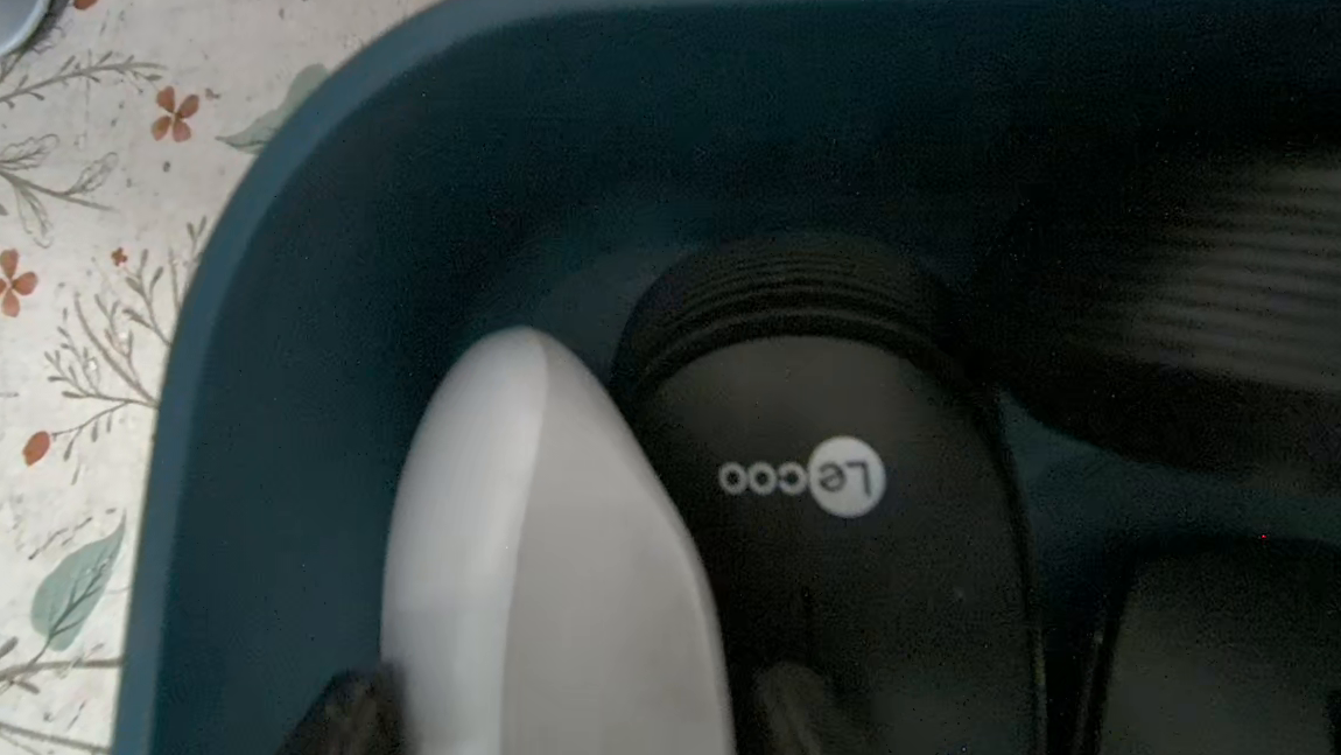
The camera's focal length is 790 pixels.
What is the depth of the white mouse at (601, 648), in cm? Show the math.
Real size ≈ 3.8 cm
Edges: (396, 678), (720, 632)
Size in the image = sqrt((720 - 396)^2 + (678 - 632)^2) = 327 px
Depth = focal length * real size / size in the image = 790 * 3.8 / 327 = 9.2 cm
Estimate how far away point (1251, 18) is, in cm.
6.9
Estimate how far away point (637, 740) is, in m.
0.080
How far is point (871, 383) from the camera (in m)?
0.102
